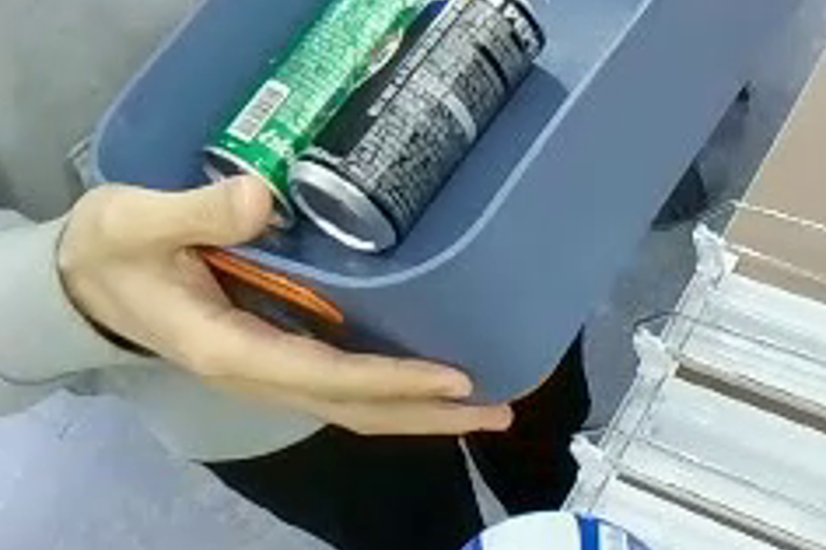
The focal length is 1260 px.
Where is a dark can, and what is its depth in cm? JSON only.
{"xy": [386, 152], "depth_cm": 47.6}
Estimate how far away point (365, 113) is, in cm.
47.8
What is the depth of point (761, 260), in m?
0.742
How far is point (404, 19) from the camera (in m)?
0.496
